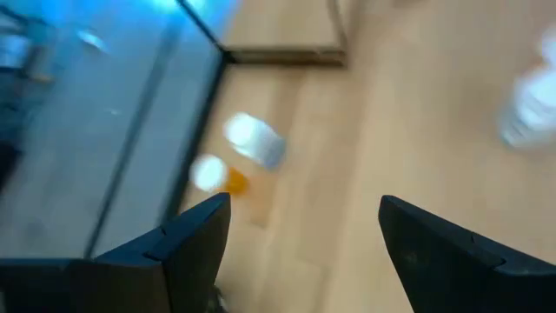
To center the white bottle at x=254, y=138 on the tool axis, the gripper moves 42 mm to the left and 35 mm down.
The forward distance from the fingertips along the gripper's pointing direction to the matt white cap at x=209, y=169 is 231 mm.
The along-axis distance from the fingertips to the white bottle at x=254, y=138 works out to 222 mm.
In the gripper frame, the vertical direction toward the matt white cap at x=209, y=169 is down.
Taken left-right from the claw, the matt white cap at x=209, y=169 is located 100 mm to the left.
